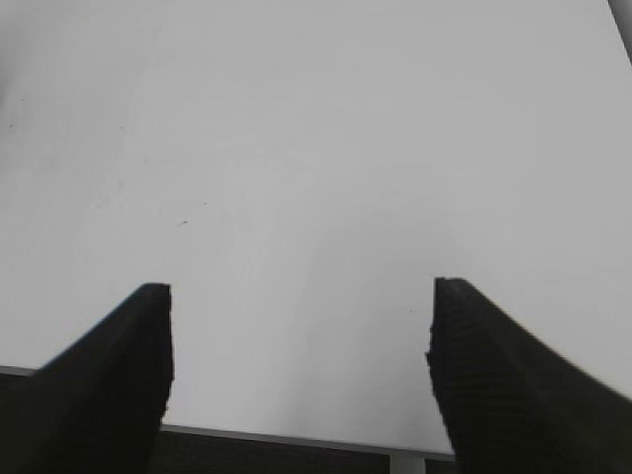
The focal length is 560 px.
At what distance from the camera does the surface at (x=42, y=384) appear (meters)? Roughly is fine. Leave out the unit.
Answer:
0.08
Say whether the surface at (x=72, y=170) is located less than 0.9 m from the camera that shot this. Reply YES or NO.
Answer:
YES.
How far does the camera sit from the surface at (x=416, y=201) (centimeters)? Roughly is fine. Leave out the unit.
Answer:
40
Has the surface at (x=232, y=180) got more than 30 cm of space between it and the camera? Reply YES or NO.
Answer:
YES.
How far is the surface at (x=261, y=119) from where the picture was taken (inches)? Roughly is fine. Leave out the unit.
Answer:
17
